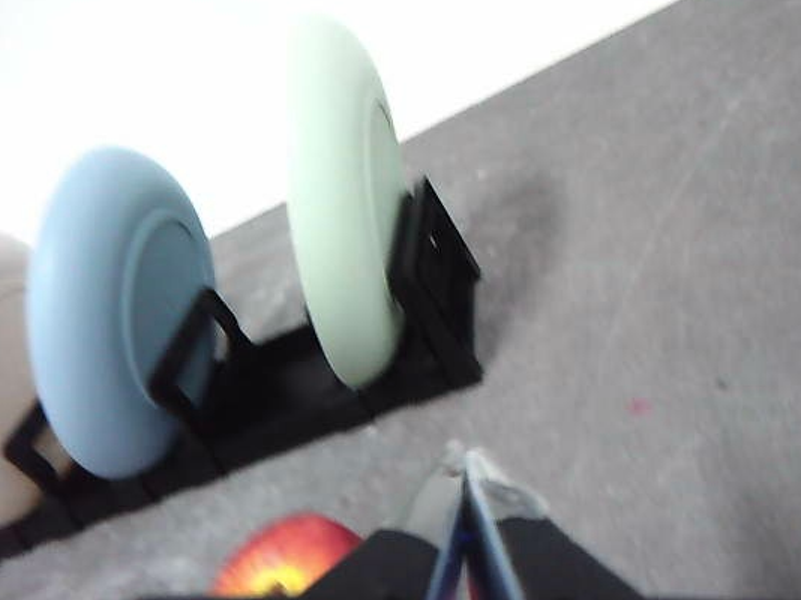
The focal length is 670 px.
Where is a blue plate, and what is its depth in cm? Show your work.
Location: (119, 270)
Opposite edges: (75, 457), (150, 161)
Span in pixels = sqrt((150 - 75)^2 + (457 - 161)^2) = 305 px
True span ≈ 17.7 cm
Distance = focal length * true span / span in pixels = 670 * 17.7 / 305 = 38.9 cm
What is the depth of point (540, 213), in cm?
48.5
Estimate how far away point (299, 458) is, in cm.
40.3
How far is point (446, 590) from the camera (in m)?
0.099
